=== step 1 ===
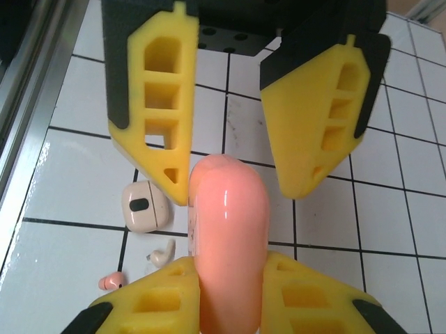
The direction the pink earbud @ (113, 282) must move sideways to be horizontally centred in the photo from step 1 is right.
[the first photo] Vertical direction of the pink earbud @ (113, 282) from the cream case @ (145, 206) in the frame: down
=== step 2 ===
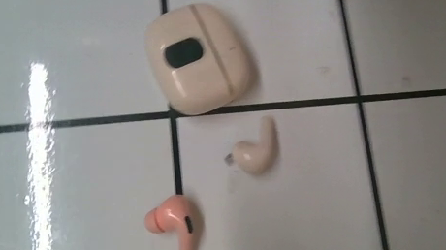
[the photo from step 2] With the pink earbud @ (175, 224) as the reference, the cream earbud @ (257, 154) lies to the right in the picture.
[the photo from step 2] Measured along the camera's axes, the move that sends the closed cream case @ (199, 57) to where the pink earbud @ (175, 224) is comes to 11 mm to the left, 77 mm down and 2 mm back.
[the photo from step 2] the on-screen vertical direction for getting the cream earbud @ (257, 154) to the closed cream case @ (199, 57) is up
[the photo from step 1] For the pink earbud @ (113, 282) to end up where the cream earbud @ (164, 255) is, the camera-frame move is 42 mm to the right, 16 mm up and 29 mm forward.
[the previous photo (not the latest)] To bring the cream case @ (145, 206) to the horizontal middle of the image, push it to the right.
